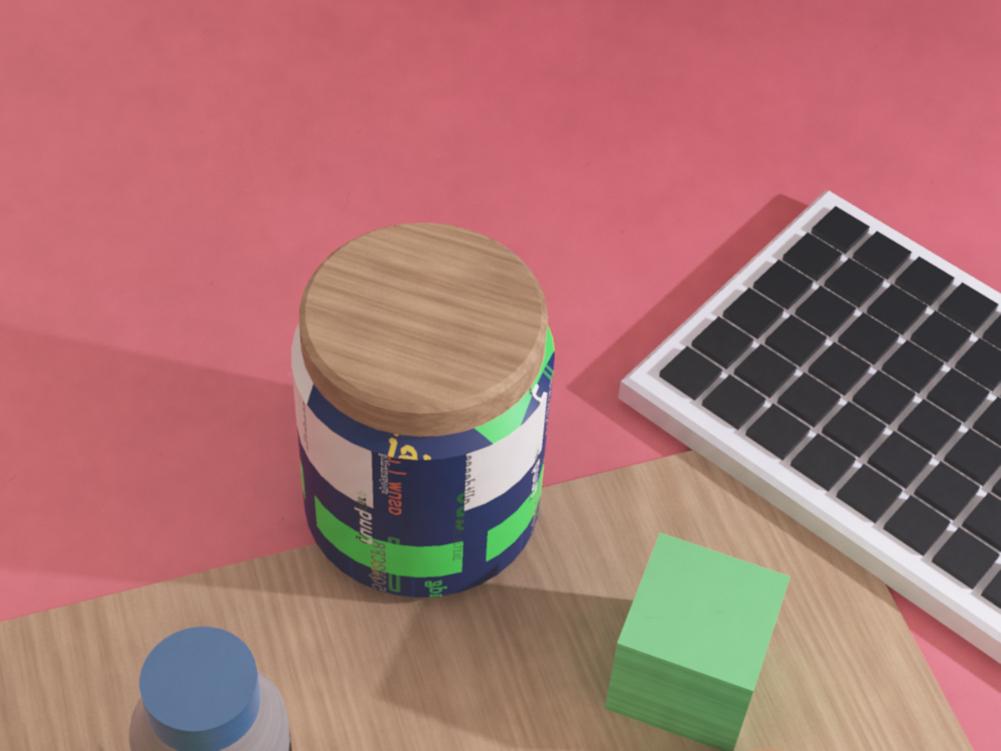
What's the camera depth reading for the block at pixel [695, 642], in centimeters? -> 50.7
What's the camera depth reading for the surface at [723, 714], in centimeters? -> 51.4
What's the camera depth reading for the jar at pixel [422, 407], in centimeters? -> 48.1
